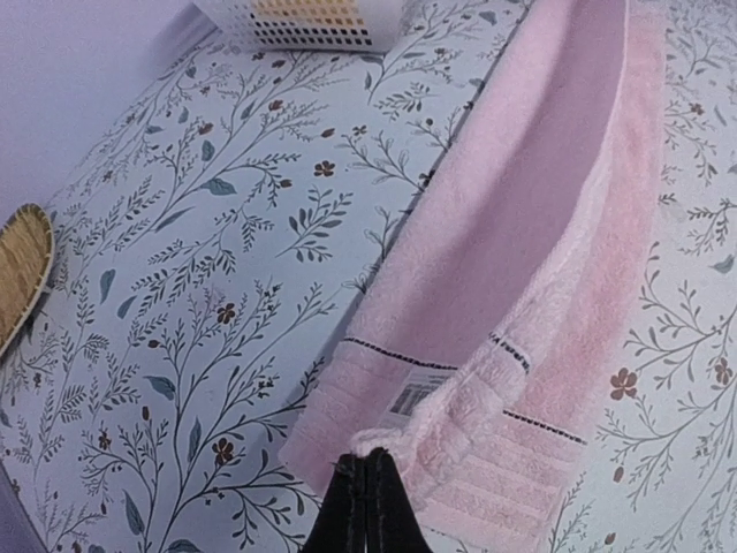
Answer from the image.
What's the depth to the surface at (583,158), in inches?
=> The surface at (583,158) lies at roughly 9.3 inches from the camera.
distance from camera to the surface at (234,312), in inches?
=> The estimated depth of the surface at (234,312) from the camera is 9.8 inches.
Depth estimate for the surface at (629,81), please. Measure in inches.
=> From where the picture was taken, the surface at (629,81) is about 10.9 inches away.
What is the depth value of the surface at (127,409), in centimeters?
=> The estimated depth of the surface at (127,409) from the camera is 23.3 centimeters.
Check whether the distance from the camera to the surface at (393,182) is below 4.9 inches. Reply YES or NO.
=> NO
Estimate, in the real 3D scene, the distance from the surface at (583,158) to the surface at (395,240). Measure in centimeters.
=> The actual distance between the surface at (583,158) and the surface at (395,240) is close to 14.5 centimeters.
